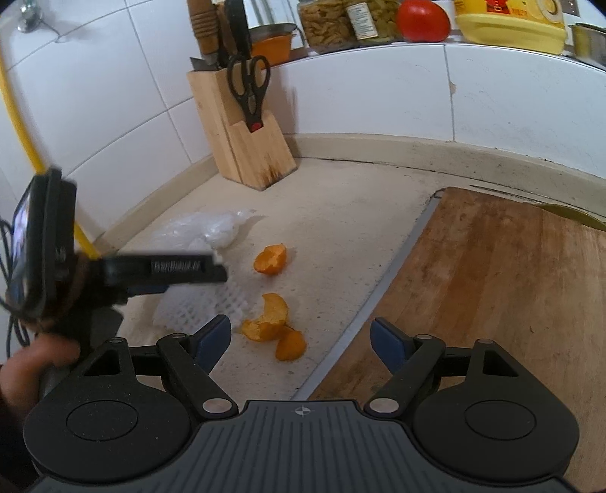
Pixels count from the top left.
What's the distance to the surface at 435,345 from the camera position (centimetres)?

I'd say 8.3 cm.

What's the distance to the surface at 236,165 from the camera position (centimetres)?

I'd say 43.2 cm.

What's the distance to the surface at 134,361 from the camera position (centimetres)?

I'd say 7.5 cm.

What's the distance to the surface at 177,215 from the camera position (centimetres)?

I'd say 45.0 cm.

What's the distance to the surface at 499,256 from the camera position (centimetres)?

I'd say 17.8 cm.

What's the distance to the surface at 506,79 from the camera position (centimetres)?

I'd say 19.7 cm.

